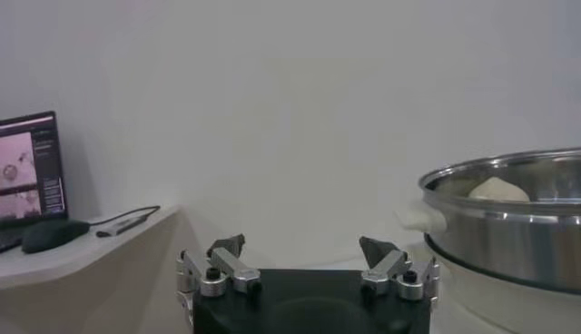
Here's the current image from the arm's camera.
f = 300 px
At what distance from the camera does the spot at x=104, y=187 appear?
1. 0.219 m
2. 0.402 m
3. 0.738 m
3. 0.738 m
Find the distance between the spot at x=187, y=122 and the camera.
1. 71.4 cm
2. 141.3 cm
1. 71.4 cm
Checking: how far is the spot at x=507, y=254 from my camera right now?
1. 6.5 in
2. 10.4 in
2. 10.4 in
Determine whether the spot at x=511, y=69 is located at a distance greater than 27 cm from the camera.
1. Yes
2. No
1. Yes
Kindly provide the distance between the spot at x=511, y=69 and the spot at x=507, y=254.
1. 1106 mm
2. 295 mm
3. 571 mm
3. 571 mm
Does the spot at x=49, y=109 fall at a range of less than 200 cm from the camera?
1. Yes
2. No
1. Yes
